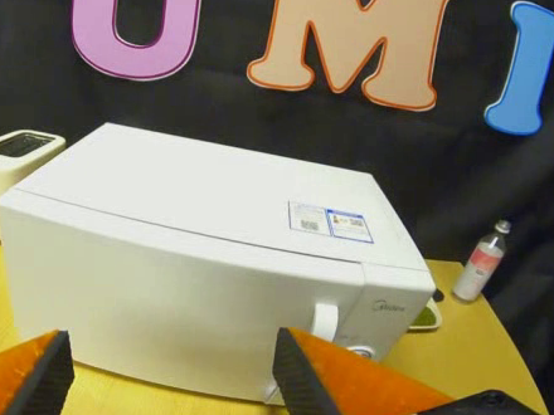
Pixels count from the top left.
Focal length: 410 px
the depth at the white toaster at (3, 175)? Round it. about 51 centimeters
Distance of point (183, 342) from the lens? Round it. about 36 centimeters
I want the one farther from the camera, point (238, 132) or point (170, 214). point (238, 132)
Check: the microwave oven at (200, 269) nearer than 44 centimeters to camera? yes
Range to the handle at (325, 321)? Round it. about 32 centimeters
